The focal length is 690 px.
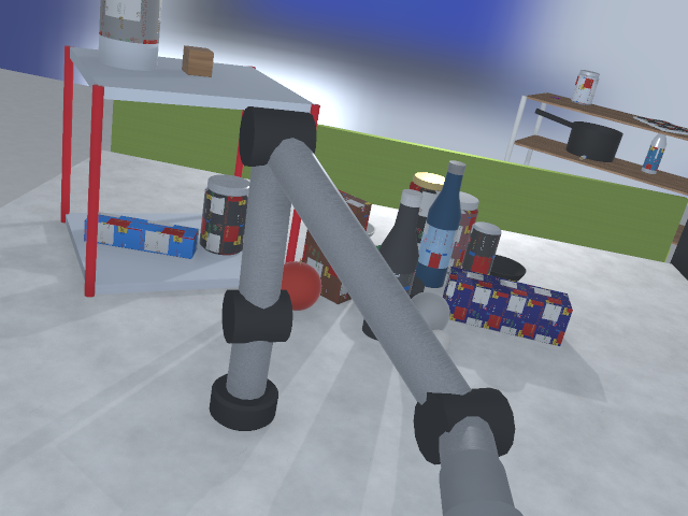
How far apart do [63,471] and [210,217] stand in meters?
0.56

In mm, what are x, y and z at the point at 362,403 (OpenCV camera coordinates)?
(24, 188, 887)

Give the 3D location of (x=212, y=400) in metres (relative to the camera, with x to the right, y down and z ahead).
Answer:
(-0.153, 0.165, 0.798)

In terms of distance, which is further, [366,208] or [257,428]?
[366,208]

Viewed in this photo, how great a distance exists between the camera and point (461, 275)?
1.16 m

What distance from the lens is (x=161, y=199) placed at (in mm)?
1431

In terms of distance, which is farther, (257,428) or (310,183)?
(257,428)

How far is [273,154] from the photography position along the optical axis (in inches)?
27.09

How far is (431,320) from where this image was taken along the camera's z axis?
41.34 inches

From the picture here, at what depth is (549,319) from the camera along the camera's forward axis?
1126 millimetres

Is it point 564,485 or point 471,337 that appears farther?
point 471,337

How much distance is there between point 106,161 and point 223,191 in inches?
22.72

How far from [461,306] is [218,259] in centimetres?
41.8

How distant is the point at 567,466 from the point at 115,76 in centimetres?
79.5

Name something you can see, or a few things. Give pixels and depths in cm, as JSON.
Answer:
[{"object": "jar", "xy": [224, 214], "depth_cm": 115.5}, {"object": "box", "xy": [146, 235], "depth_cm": 113.6}, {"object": "block", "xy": [197, 61], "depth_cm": 108.0}, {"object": "bottle", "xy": [441, 229], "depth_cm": 122.1}]

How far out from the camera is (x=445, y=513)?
1.536ft

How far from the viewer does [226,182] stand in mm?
1166

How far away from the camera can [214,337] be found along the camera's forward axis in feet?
3.19
